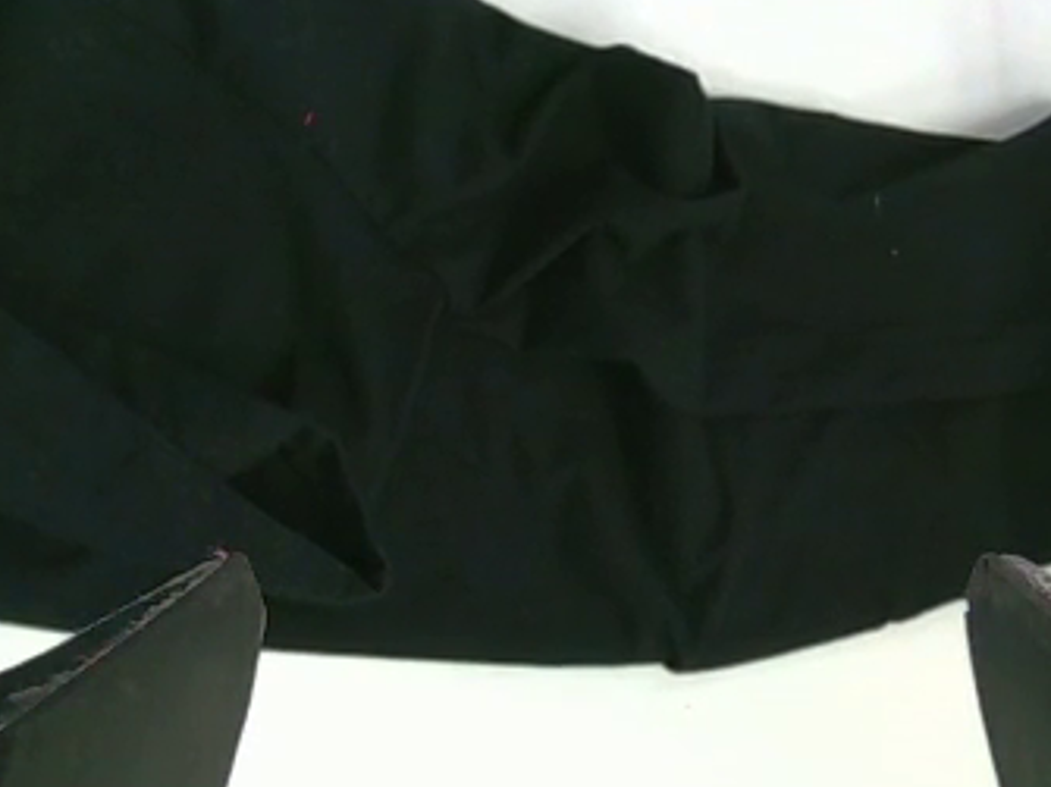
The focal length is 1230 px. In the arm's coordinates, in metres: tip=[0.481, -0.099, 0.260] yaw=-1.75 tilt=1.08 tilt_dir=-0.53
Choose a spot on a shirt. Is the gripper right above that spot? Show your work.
Shirt: at (393, 274)
Spot straight below the gripper: (166, 575)
Error right in the picture ≈ 0.062 m
Error up in the picture ≈ 0.094 m
Picture right, in the arm's axes = (cos(yaw), sin(yaw)) = (cos(-1.75), sin(-1.75)) = (-0.178, -0.984)
Picture up, in the arm's axes = (-sin(yaw), cos(yaw)) = (0.984, -0.178)
Move = error right × picture right + error up × picture up = 0.062 × (-0.178, -0.984) + 0.094 × (0.984, -0.178) = (0.081, -0.078) m
New position = tip + move = (0.481, -0.099) + (0.081, -0.078) = (0.562, -0.177) m
Length of the move = √(0.081² + (-0.078)²) = 0.112 m
Lined up (within 0.02 m)? 0.112 ≥ 0.02, so no
